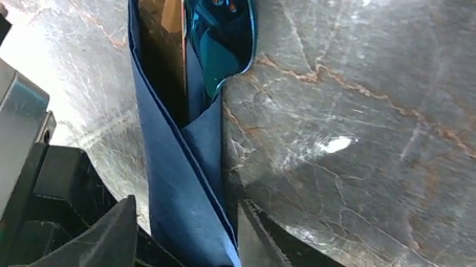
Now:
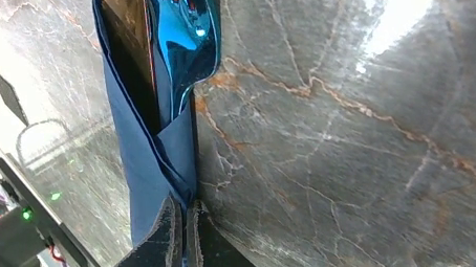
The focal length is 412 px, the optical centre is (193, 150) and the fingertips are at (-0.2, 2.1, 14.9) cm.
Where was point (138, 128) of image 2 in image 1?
[164, 122]
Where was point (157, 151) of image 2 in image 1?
[185, 142]
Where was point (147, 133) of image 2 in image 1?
[174, 126]
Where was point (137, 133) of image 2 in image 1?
[163, 127]
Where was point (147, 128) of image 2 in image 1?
[174, 121]
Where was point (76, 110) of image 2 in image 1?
[92, 106]
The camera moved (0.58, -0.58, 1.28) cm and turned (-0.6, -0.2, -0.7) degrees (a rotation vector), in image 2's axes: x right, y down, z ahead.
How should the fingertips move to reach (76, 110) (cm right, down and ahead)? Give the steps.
In image 1: (92, 106)
Lens distortion: small
Corrected for the turn = (92, 106) rotated by (0.6, 0.2, 0.7) degrees = (94, 100)
Parallax in x = 94 − 76 = 18 px
Pixels from centre = 94 − 193 = -99 px
Depth = (focal length × move right − pixels from centre × move ahead) / parallax = (412 × 0.58 − (-99) × 1.28) / 18 = (238.96 − (-126.72)) / 18 = 365.68 / 18 = 20.3 cm
Right of the camera = (x − centre x) × depth / focal length = (76 − 193) × 20.3 / 412 = -5.8 cm
Down from the camera = (y − centre y) × depth / focal length = (110 − 150) × 20.3 / 412 = -2.0 cm
Offset = (right, down, depth) − fingertips = (-5.8, -2.0, 20.3) − (-0.2, 2.1, 14.9) = (-5.6, -4.1, 5.4) cm
Would closing now pinch that exact spot? no
